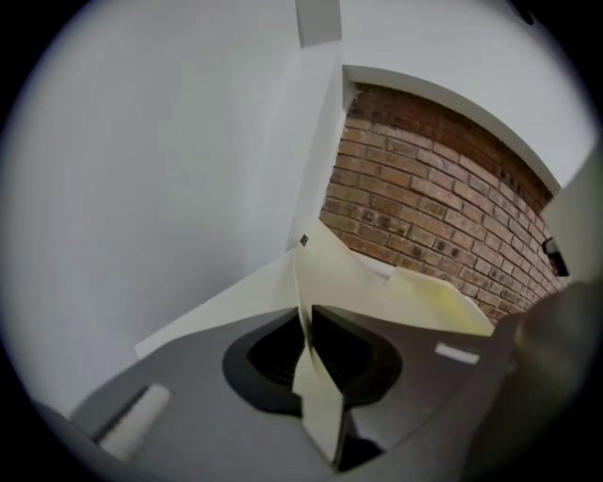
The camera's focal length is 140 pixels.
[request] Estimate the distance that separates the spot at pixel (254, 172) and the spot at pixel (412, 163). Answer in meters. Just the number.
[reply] 0.555
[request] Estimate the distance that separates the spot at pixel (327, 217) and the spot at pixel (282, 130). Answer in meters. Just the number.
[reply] 0.364
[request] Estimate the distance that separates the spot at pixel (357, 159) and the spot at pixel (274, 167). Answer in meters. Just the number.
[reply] 0.324
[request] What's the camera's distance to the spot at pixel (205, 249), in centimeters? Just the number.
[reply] 32.6
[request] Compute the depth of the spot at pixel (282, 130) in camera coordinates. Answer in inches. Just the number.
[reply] 14.0
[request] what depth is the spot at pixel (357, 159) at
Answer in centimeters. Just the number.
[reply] 48.5
